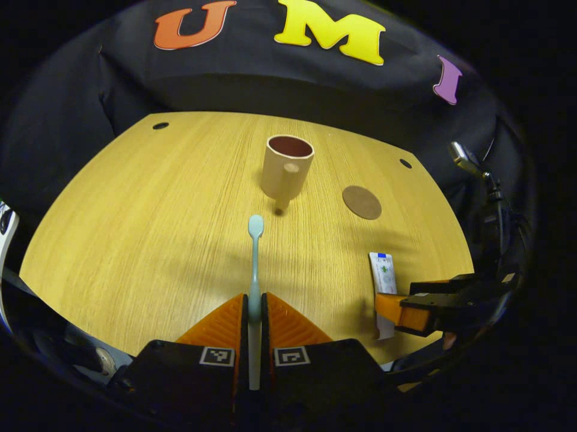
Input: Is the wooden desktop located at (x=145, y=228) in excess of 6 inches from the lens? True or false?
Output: true
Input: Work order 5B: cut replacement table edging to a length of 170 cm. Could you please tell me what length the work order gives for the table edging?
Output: 170 cm
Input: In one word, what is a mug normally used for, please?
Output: Drinking
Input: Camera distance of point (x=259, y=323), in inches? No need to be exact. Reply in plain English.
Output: 5 inches, roughly.
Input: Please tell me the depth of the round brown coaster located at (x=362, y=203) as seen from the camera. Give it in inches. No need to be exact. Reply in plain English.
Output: 15 inches or so.
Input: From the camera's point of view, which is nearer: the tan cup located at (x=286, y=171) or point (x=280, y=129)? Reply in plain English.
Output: The tan cup located at (x=286, y=171) sits closer.
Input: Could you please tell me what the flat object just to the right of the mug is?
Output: It is a round, flat brown disc that looks like a coaster.
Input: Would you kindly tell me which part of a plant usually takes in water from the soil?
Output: The roots
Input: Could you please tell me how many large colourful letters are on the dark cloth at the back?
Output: There are three large colourful letters.
